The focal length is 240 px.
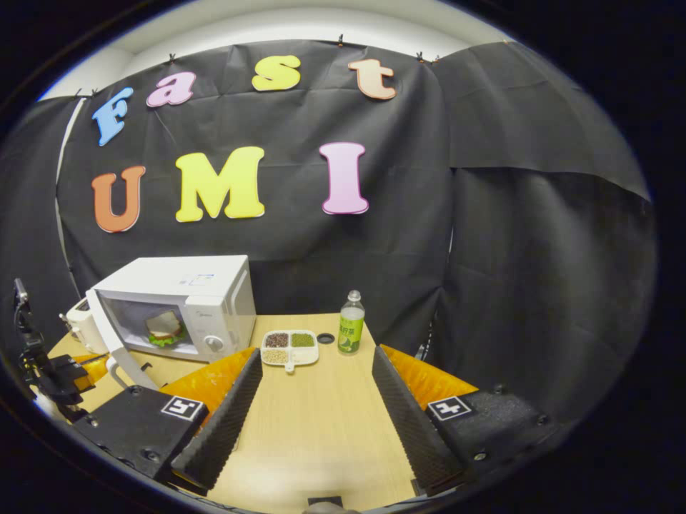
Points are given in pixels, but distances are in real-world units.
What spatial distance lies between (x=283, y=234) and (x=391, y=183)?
0.444m

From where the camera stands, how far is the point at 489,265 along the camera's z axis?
642mm

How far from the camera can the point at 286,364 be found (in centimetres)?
50.0

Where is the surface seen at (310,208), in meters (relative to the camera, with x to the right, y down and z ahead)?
(-0.110, -0.195, 0.777)

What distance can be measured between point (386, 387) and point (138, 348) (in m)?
0.713

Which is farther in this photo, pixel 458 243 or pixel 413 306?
pixel 413 306

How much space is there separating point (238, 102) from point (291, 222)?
0.607 m

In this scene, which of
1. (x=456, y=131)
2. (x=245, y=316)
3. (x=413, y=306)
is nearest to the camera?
(x=245, y=316)

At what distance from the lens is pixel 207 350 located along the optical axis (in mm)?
404

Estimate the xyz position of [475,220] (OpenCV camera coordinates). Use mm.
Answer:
(468, -146, 691)

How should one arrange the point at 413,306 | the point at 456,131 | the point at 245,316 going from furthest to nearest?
1. the point at 413,306
2. the point at 456,131
3. the point at 245,316

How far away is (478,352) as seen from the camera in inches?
25.56

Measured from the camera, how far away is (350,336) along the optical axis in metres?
0.544

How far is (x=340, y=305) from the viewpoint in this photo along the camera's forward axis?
882 millimetres

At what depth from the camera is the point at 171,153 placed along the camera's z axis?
60.2 cm

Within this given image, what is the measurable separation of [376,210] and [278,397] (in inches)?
28.49

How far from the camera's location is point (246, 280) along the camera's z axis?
2.063ft

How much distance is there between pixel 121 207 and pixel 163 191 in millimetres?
248

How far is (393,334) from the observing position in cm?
95.8

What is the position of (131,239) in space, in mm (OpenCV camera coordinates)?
(-871, -94, 638)

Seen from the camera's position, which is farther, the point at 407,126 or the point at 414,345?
the point at 414,345

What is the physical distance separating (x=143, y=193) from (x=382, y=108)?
39.77 inches

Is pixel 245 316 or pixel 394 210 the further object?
pixel 394 210
